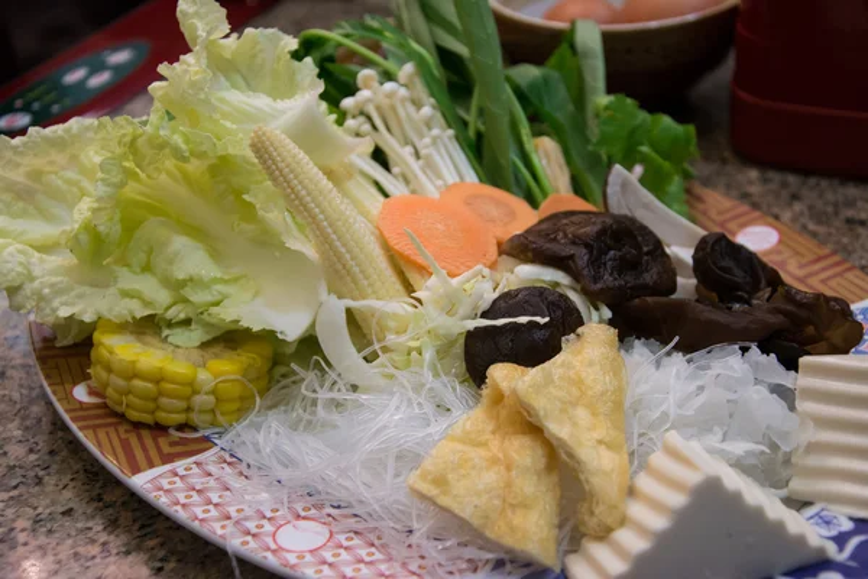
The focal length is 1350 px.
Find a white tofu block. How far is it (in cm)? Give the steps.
Location: (834, 433)
Edge pixels: (832, 356), (834, 510)
Span in the image = √((834 − 832)² + (510 − 356)²) = 154 px
Real span ≈ 4.3 cm
Distance = focal length × real span / span in the image = 1350 × 4.3 / 154 = 37.7 cm
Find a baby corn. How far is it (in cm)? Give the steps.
Location: (329, 223)
Edge pixels: (258, 128), (386, 298)
Span in the image = √((386 − 258)² + (298 − 128)²) = 213 px
Real span ≈ 6.9 cm
Distance = focal length × real span / span in the image = 1350 × 6.9 / 213 = 43.7 cm
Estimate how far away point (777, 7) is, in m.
0.544
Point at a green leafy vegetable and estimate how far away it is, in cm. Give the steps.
Location: (562, 125)
Edge pixels: (525, 64), (601, 201)
Span in the image = √((601 − 525)² + (201 − 64)²) = 157 px
Real span ≈ 6.3 cm
Distance = focal length × real span / span in the image = 1350 × 6.3 / 157 = 54.2 cm
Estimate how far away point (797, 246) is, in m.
0.506
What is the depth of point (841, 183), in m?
0.572
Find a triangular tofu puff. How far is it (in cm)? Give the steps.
Location: (586, 421)
Edge pixels: (579, 330), (603, 536)
Span in the image = √((603 − 579)² + (536 − 330)²) = 207 px
Real span ≈ 5.6 cm
Distance = focal length × real span / span in the image = 1350 × 5.6 / 207 = 36.5 cm
